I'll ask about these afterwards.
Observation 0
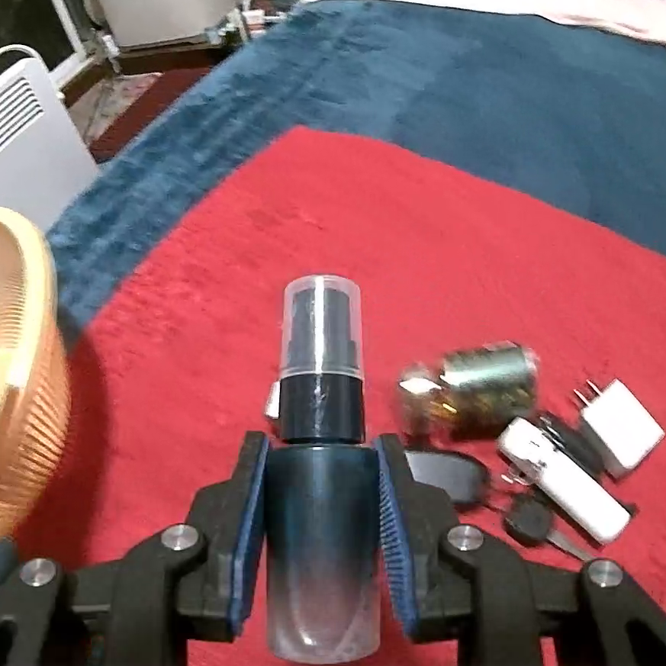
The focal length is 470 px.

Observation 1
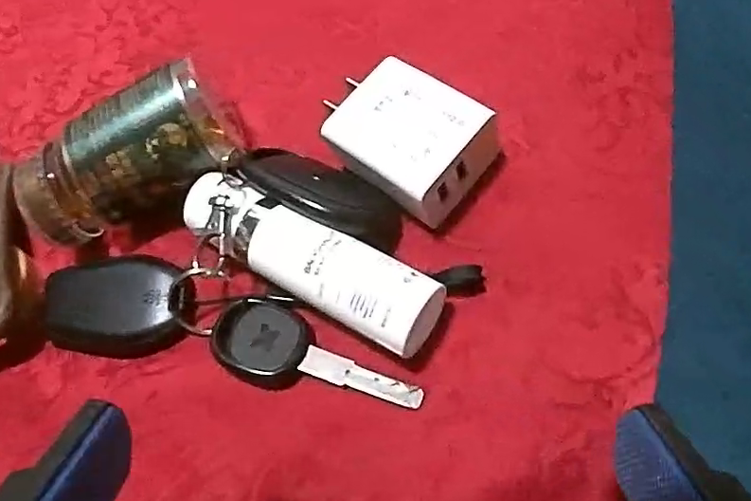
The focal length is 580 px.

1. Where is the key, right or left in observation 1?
left
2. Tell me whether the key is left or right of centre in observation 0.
right
